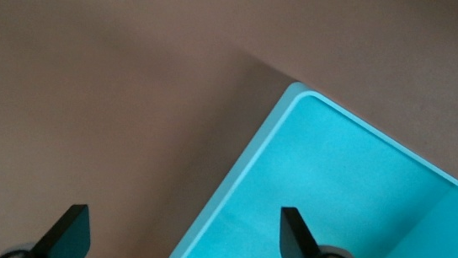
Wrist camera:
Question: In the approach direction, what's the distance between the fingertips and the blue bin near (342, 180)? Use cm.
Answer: 19.8 centimeters

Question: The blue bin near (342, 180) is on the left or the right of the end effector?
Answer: right

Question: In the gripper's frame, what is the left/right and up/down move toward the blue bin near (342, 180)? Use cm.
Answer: 16.4 centimeters right, 6.0 centimeters down

